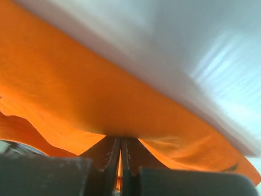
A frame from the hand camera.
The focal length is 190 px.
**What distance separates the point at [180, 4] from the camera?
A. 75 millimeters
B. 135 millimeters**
A

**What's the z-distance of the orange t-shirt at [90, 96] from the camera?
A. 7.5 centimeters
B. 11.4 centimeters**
B

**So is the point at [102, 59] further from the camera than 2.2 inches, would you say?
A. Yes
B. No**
A

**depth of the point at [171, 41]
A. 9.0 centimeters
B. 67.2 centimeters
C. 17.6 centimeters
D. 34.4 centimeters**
A

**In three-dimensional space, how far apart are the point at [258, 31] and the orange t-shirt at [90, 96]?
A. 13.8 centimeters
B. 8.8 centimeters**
B

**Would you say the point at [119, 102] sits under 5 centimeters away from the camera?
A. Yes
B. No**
B

